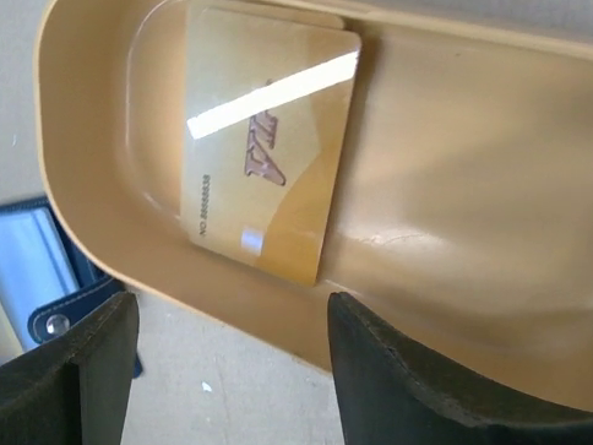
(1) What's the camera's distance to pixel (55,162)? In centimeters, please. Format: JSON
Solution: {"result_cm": 18.3}
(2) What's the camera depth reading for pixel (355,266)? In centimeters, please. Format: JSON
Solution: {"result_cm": 18.9}
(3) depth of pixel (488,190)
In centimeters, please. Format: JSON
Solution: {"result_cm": 16.2}
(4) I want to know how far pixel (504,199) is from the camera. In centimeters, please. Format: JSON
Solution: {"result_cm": 16.1}
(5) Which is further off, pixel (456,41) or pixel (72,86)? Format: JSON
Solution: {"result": "pixel (72,86)"}
